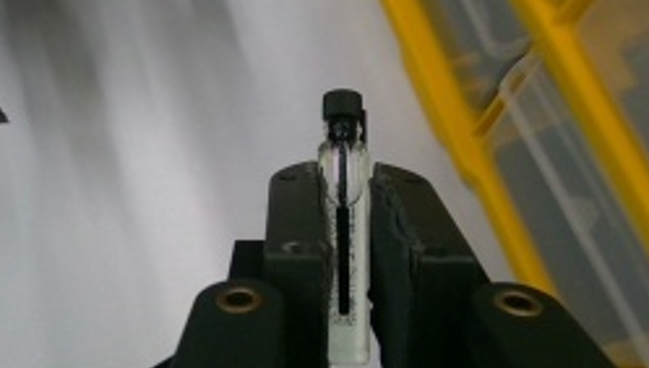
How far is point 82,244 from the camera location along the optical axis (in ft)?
0.947

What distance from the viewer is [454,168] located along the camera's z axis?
0.310 m

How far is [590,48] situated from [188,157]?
0.659 feet

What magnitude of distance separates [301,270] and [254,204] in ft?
0.754

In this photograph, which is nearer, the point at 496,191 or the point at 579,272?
the point at 579,272

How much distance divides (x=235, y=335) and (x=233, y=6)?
30.5 cm

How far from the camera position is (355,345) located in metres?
0.090

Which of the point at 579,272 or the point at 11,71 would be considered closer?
the point at 579,272

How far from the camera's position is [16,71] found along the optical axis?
12.46 inches

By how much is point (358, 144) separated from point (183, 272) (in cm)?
21.7

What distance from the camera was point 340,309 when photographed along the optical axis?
0.090 metres

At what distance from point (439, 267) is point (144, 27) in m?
0.304

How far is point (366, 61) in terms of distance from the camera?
12.92 inches

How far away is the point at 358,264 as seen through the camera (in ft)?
0.294

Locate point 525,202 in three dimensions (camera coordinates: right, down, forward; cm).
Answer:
(9.2, 0.8, 26.7)

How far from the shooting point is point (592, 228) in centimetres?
19.9

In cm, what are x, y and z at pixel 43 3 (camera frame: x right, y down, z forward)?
(-17.2, -11.0, 33.1)

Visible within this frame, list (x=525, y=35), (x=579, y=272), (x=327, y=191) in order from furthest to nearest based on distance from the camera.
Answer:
1. (x=579, y=272)
2. (x=525, y=35)
3. (x=327, y=191)

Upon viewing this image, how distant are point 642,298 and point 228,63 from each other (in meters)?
0.233

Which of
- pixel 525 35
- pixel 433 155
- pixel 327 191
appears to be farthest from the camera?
pixel 433 155

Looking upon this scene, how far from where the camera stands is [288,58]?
0.327 meters

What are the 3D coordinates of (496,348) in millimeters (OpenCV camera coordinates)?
(18, 17, 62)

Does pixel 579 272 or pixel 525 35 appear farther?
pixel 579 272
